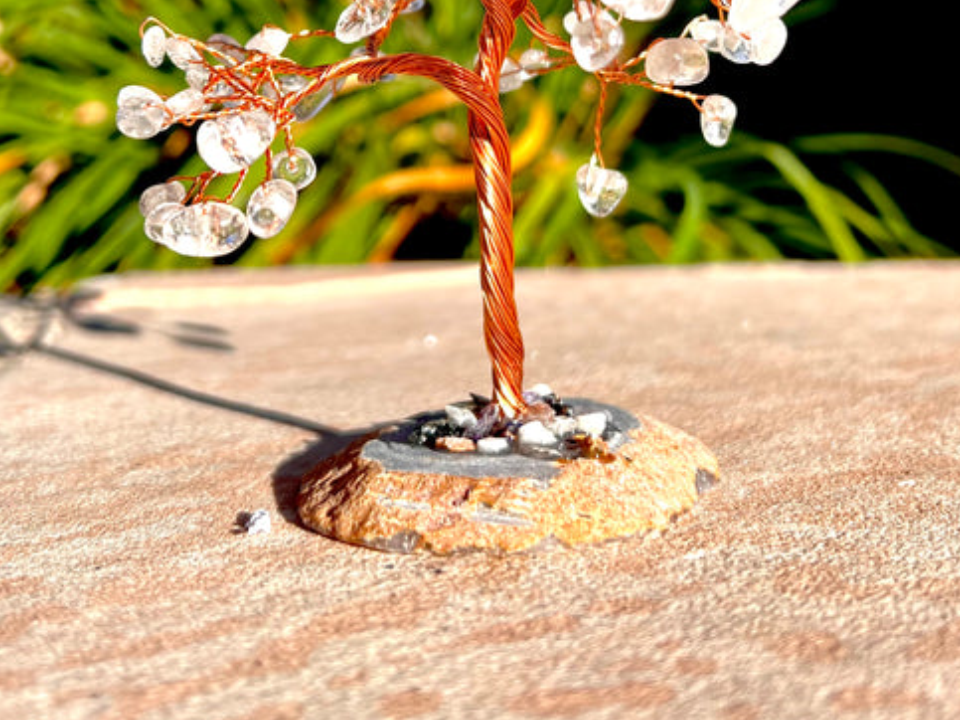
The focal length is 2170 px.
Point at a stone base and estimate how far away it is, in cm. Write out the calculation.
Location: (505, 492)
Edges: (299, 504), (716, 476)
Span in the image = √((716 - 299)² + (504 - 476)²) = 418 px
Physical span ≈ 5.8 cm
Distance = focal length · physical span / span in the image = 2170 · 5.8 / 418 = 30.1 cm
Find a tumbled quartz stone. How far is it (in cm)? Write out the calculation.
Location: (205, 229)
Edges: (161, 233), (247, 225)
Span in the image = √((247 - 161)² + (233 - 225)²) = 86 px
Physical span ≈ 1.2 cm
Distance = focal length · physical span / span in the image = 2170 · 1.2 / 86 = 30.3 cm
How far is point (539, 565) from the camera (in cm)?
29.1
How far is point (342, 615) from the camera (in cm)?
27.6
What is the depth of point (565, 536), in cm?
29.7
